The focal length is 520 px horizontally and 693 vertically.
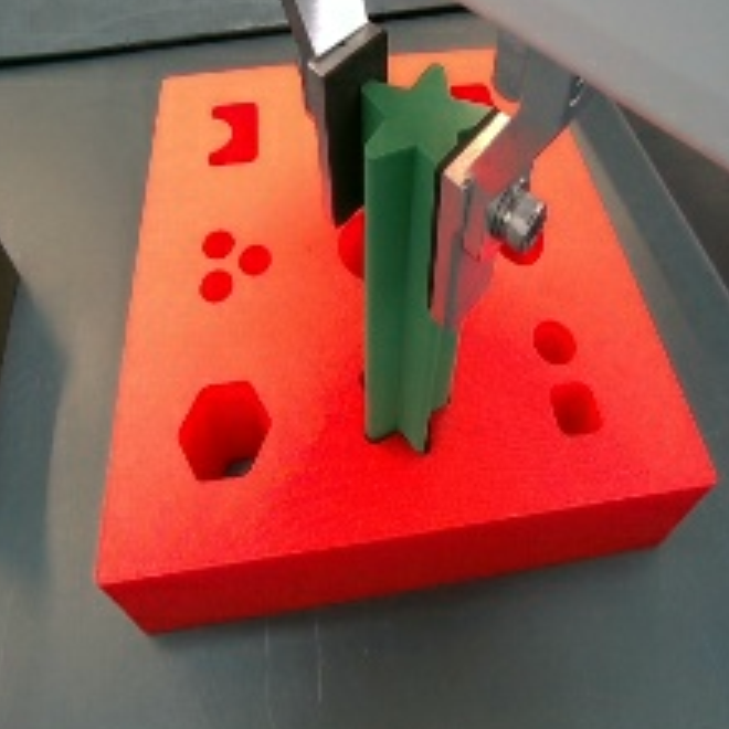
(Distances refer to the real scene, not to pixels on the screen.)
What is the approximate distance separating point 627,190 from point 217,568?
307 millimetres

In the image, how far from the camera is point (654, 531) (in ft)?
0.709

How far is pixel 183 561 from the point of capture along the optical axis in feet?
0.589

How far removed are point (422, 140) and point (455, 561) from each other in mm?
130

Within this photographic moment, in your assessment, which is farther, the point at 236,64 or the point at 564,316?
the point at 236,64

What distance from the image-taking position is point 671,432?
20.1 centimetres

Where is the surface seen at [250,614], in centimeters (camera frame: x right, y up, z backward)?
(-4.7, -7.7, -21.4)

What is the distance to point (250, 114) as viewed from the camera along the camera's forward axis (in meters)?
0.294

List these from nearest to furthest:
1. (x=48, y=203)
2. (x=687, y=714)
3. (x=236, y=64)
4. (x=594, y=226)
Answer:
(x=687, y=714)
(x=594, y=226)
(x=48, y=203)
(x=236, y=64)

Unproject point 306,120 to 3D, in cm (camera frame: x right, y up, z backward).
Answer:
(-3.2, 10.1, -28.5)

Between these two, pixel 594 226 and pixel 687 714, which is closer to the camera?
pixel 687 714

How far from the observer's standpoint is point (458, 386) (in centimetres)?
21.0

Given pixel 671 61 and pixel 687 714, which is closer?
pixel 671 61

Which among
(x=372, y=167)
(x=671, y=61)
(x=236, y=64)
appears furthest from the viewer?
(x=236, y=64)

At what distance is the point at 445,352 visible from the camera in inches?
6.65

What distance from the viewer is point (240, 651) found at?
214 millimetres

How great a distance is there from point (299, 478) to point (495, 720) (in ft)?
0.345

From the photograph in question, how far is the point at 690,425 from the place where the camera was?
0.665 ft

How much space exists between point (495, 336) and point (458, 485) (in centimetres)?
5.7

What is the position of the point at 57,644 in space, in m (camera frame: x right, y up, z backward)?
(-0.126, -0.087, -0.216)

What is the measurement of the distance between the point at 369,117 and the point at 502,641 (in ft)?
0.546

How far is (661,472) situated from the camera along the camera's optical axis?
19.4 centimetres

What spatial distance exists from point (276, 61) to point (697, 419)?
0.342 meters
